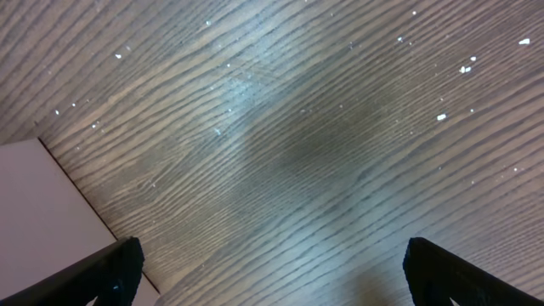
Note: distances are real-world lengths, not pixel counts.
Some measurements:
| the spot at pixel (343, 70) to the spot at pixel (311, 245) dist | 6.1 inches |
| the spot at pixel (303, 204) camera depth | 9.6 inches |
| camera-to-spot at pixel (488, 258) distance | 9.6 inches |
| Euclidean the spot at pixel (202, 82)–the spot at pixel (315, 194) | 5.2 inches |
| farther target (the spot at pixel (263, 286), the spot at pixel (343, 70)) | The spot at pixel (263, 286) |
